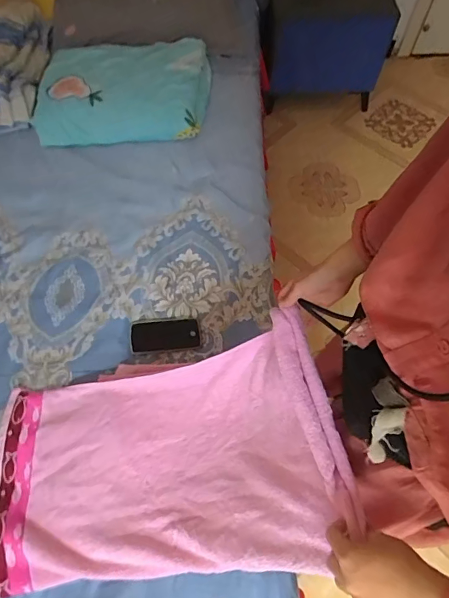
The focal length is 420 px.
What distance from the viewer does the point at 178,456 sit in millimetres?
826

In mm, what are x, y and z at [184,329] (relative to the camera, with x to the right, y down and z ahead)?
(-99, 72, 1022)

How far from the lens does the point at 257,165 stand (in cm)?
139.5

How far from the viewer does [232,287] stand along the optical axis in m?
1.067

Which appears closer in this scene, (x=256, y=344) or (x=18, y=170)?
(x=256, y=344)

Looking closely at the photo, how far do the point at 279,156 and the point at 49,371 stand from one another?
151.3 centimetres

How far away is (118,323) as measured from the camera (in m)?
0.995

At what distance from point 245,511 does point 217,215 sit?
0.746 meters

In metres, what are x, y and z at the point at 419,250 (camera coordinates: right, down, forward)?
(0.157, -0.040, 0.343)

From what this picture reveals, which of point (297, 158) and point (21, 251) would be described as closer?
point (21, 251)

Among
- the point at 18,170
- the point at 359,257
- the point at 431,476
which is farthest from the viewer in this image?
the point at 18,170

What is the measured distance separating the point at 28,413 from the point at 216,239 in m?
0.626

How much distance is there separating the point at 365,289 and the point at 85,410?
69.6cm

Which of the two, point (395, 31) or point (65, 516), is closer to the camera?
point (65, 516)

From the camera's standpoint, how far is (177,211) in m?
1.223

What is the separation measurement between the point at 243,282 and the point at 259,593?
64.3 centimetres

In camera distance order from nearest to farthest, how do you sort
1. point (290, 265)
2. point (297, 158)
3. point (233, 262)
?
point (233, 262)
point (290, 265)
point (297, 158)

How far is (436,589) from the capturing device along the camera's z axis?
1.368 ft

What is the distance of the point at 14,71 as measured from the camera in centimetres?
148.5

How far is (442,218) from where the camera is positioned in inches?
12.67

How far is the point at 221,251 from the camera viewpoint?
1.115 metres

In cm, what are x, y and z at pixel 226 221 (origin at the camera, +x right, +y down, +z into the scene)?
(0.4, -22.3, 117.4)

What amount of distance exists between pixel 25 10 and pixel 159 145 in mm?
1149
